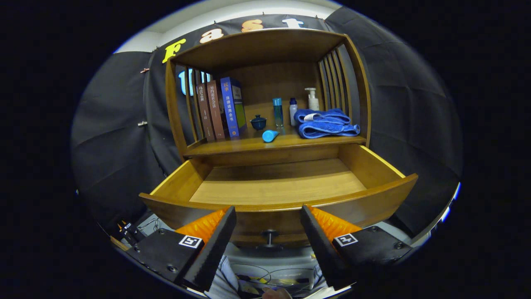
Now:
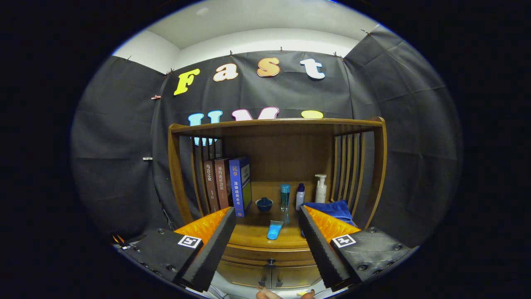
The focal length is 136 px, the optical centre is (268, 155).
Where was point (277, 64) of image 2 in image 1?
[260, 23]
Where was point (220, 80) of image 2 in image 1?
[205, 39]
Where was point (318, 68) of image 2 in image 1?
[300, 25]
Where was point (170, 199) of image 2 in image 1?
[170, 157]
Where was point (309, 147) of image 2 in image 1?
[296, 70]
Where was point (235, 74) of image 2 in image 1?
[220, 33]
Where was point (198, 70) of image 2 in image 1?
[184, 40]
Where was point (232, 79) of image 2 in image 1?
[217, 36]
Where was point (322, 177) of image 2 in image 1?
[311, 89]
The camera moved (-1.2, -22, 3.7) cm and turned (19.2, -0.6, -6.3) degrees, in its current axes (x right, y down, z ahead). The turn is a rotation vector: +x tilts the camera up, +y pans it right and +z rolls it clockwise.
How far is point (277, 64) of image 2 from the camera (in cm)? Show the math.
Match in image 1: (260, 23)
Lens distortion: too large to triangulate
Depth by eye ≈ 98.8 cm
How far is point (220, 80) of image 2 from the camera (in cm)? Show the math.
Match in image 1: (205, 39)
Lens distortion: too large to triangulate
Depth by eye ≈ 102.8 cm
